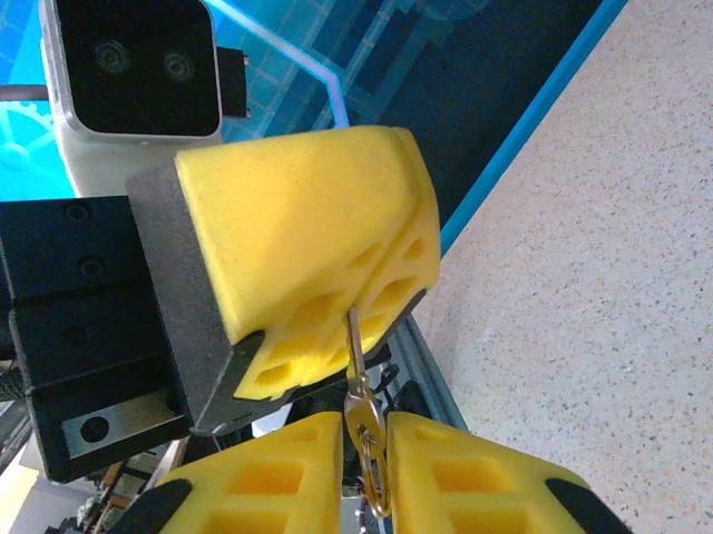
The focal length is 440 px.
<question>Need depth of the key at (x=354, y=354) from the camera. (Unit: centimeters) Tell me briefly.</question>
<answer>Seen from the camera, the key at (x=354, y=354) lies at a depth of 8.7 centimeters.</answer>
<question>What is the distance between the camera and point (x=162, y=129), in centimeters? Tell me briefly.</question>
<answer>Point (x=162, y=129) sits 12.9 centimeters from the camera.</answer>
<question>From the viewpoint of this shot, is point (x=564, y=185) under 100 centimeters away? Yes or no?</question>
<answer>yes</answer>
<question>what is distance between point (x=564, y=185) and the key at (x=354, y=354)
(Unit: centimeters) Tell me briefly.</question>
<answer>The distance from point (x=564, y=185) to the key at (x=354, y=354) is 44.5 centimeters.</answer>
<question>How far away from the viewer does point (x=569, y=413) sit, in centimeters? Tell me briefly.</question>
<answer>Looking through the camera, point (x=569, y=413) is about 32.5 centimeters away.</answer>
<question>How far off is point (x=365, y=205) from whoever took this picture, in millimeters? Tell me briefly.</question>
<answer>The estimated depth of point (x=365, y=205) from the camera is 68 millimeters.</answer>
